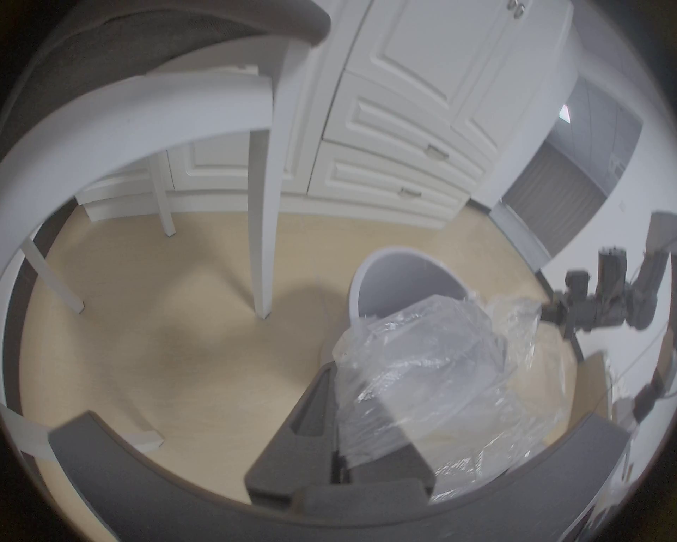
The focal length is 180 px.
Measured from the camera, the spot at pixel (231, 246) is 44.5 cm away.
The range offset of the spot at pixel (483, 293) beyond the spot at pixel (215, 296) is 37.5 cm.
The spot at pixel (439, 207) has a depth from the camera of 77.6 cm.
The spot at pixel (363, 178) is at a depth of 56.1 cm.
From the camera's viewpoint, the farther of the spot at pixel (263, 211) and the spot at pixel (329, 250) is the spot at pixel (329, 250).
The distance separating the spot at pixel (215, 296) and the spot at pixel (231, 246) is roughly 15.2 cm.
